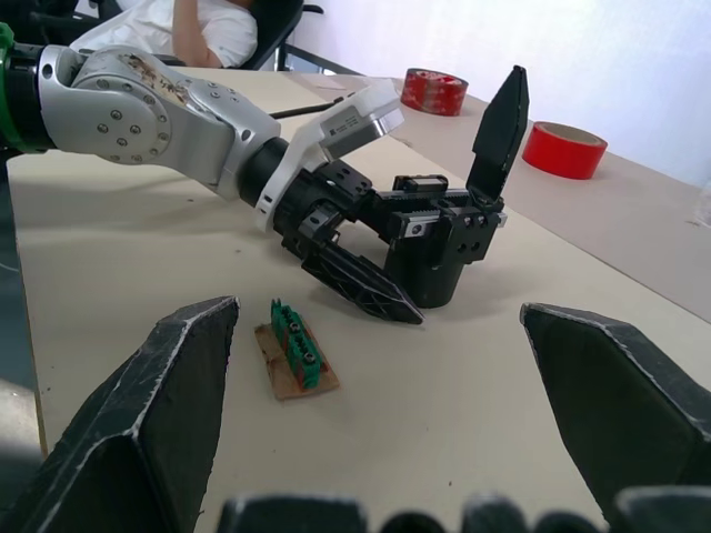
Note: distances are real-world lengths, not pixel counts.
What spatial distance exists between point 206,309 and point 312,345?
0.446 ft

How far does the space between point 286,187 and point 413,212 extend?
0.075 m

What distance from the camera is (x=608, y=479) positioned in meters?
0.074

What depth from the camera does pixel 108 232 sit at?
276mm

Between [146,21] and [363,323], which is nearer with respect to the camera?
[363,323]

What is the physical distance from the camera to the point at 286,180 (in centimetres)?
25.2

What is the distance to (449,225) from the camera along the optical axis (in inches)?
9.45

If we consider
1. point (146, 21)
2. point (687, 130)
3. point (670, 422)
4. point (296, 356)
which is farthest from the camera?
point (146, 21)

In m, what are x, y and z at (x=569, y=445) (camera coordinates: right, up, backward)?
(0.041, -0.036, -0.085)

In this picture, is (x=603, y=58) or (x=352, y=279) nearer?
(x=352, y=279)

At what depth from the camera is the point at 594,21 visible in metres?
0.823

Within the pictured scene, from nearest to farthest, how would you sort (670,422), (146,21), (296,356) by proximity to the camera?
1. (670,422)
2. (296,356)
3. (146,21)

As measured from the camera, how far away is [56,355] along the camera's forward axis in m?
0.203

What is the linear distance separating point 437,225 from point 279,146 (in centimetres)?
11.1

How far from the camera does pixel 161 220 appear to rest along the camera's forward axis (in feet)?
0.979

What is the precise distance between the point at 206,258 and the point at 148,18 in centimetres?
126.9

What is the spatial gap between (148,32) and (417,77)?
3.055 ft

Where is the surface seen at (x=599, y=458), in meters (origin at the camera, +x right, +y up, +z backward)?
(0.042, -0.034, -0.076)

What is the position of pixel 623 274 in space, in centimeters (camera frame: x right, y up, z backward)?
(22.0, -1.0, -36.4)

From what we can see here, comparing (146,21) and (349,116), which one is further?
(146,21)

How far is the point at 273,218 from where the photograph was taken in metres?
0.266

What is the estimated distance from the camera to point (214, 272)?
0.877 feet

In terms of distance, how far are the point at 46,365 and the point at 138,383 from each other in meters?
0.177
